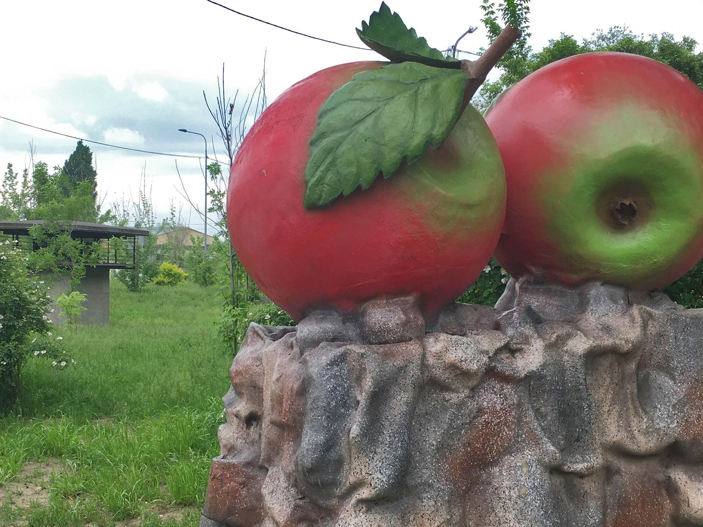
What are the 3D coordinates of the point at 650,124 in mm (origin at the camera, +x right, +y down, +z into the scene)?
(1059, -490, 2949)

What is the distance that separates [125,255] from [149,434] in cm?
1553

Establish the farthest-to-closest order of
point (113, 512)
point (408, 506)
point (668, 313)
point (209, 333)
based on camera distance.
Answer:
point (209, 333)
point (113, 512)
point (668, 313)
point (408, 506)

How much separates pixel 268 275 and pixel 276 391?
42cm

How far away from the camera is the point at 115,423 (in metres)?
7.69

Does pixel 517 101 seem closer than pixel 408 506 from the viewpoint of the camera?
No

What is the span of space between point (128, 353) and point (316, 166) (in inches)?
390

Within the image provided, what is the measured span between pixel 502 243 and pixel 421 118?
0.83 m

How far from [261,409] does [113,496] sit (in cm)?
323

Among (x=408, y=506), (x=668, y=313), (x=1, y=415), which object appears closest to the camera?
(x=408, y=506)

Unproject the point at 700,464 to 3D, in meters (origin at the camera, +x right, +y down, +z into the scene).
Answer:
(1.28, 0.74, 2.99)

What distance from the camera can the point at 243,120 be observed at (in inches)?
336

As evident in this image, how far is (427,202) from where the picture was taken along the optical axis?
8.77 ft

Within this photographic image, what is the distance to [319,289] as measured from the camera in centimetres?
274

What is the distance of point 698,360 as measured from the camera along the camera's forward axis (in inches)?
118

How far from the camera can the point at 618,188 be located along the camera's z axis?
3.04m

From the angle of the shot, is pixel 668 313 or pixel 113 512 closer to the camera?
pixel 668 313

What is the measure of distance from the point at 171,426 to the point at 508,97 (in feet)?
16.3

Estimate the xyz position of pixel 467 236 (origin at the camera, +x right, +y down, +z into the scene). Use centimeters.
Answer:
(39, -9, 276)

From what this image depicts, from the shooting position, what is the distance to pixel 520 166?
304 cm

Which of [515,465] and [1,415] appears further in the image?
[1,415]

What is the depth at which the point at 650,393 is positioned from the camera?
9.74 feet

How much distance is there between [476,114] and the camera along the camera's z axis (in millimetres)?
2875
